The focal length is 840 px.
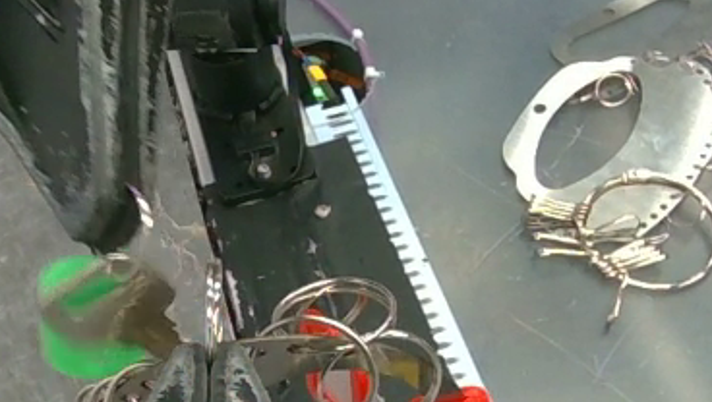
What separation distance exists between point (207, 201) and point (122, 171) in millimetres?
457

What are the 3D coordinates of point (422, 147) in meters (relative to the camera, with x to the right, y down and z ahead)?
(0.044, -0.037, 0.612)

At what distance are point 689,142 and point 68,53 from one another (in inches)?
20.32

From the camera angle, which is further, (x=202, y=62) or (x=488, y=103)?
(x=488, y=103)

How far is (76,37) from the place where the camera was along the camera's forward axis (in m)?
0.144

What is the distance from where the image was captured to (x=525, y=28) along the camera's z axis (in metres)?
0.685

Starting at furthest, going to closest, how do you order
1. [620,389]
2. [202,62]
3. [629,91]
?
1. [629,91]
2. [202,62]
3. [620,389]

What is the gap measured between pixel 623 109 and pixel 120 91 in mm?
530

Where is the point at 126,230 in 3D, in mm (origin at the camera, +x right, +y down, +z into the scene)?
(-41, 5, 146)

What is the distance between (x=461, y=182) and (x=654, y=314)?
148 mm

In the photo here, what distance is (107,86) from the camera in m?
0.141

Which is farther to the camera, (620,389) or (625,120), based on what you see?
(625,120)

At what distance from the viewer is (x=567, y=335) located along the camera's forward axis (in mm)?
515

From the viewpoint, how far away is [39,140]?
150mm

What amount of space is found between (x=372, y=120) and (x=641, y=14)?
22.4 centimetres

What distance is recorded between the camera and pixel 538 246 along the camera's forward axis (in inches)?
21.83

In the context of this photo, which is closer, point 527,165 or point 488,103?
point 527,165

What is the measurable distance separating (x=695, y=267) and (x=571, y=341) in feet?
0.302

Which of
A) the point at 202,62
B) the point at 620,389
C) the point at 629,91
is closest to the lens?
the point at 620,389

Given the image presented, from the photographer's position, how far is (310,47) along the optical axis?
68.1 cm

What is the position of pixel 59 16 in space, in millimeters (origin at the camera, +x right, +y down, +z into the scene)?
(-54, -34, 147)

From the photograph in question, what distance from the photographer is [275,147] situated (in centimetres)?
60.2

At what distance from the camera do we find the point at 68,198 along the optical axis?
5.66 inches
